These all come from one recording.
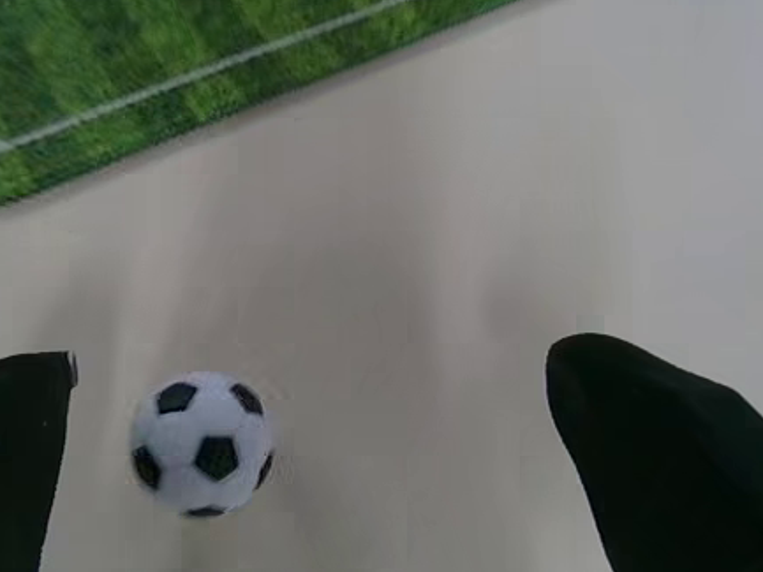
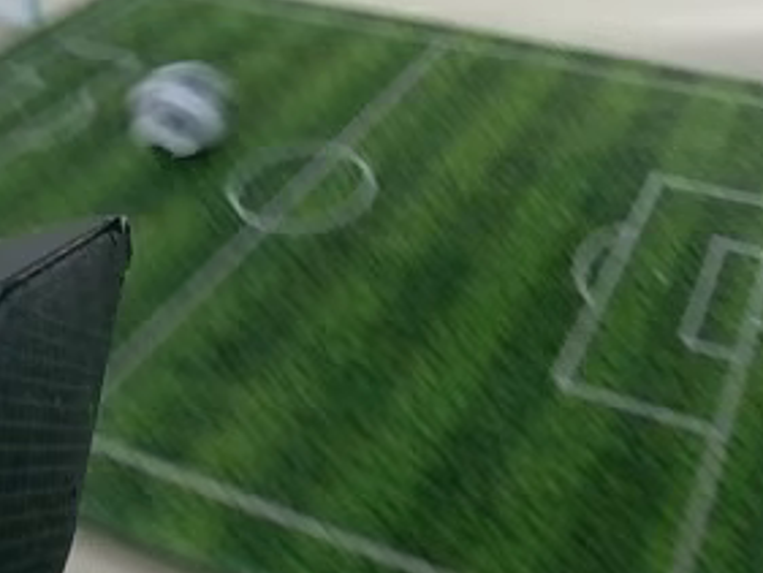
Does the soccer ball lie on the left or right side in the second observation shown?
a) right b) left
b
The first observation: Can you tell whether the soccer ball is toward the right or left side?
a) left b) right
a
